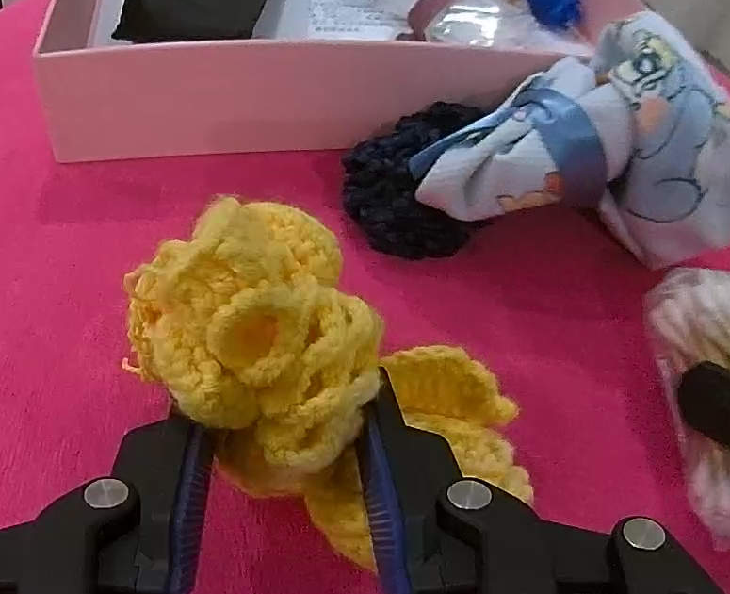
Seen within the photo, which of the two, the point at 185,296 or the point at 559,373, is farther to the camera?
the point at 559,373

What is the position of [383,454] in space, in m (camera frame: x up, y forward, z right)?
(-0.025, 0.091, 0.003)

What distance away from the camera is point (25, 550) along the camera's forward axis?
0.216 feet

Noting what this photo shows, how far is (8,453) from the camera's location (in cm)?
14.0

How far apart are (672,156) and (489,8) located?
5.73 inches

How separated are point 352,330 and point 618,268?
0.543ft

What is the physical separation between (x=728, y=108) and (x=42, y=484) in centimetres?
24.4

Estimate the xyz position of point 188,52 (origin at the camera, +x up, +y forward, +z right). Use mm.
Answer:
(83, 184, -59)

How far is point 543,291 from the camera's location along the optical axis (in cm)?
21.3

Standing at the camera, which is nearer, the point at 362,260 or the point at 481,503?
the point at 481,503

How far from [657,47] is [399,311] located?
0.419 ft

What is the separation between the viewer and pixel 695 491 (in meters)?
0.160

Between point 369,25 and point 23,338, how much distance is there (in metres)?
0.236

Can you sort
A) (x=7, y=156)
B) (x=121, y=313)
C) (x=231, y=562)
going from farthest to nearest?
(x=7, y=156) → (x=121, y=313) → (x=231, y=562)

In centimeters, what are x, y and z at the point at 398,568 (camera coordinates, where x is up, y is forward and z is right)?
(-3.6, 7.3, 0.5)

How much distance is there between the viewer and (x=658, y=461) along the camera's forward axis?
0.587ft

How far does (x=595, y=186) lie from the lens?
0.191m

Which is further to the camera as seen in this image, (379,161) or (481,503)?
(379,161)

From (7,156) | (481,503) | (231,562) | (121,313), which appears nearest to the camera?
(481,503)

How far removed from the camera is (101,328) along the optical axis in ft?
0.558

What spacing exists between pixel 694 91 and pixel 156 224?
19.1 centimetres

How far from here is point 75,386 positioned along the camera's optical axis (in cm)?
15.7

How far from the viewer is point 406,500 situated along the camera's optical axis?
82 mm
